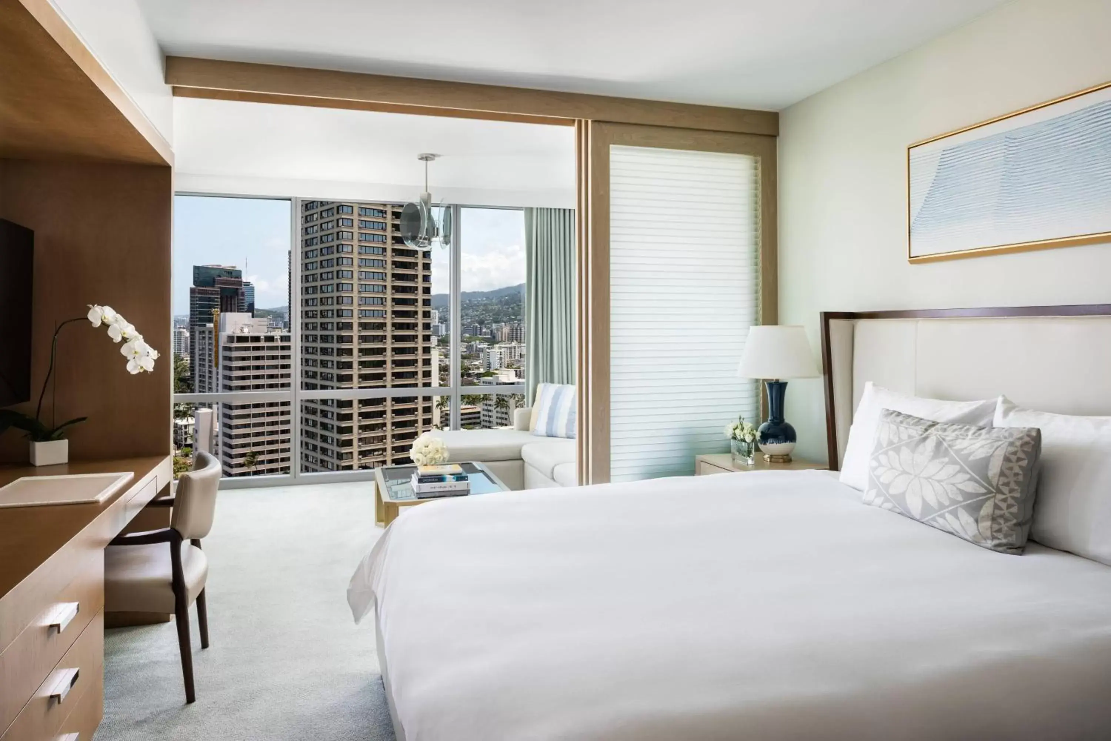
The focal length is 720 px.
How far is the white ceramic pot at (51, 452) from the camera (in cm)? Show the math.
Edge pixels: (29, 454), (68, 451)
Real size ≈ 16.4 cm
Size in the image = √((68 - 29)² + (454 - 451)²) = 39 px
Depth = focal length × real size / size in the image = 720 × 16.4 / 39 = 302.8 cm
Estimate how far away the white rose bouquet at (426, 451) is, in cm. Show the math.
Edge pixels: (409, 452), (448, 452)
Real size ≈ 24.0 cm
Size in the image = 448 - 409 = 39 px
Depth = focal length × real size / size in the image = 720 × 24.0 / 39 = 443.1 cm
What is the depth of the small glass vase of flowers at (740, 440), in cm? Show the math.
Edge pixels: (742, 417), (736, 464)
Real size ≈ 25.3 cm
Size in the image = √((742 - 736)² + (464 - 417)²) = 47 px
Depth = focal length × real size / size in the image = 720 × 25.3 / 47 = 387.6 cm
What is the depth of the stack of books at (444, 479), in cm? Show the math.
Edge pixels: (411, 483), (468, 479)
Real size ≈ 32.8 cm
Size in the image = √((468 - 411)² + (483 - 479)²) = 57 px
Depth = focal length × real size / size in the image = 720 × 32.8 / 57 = 414.3 cm
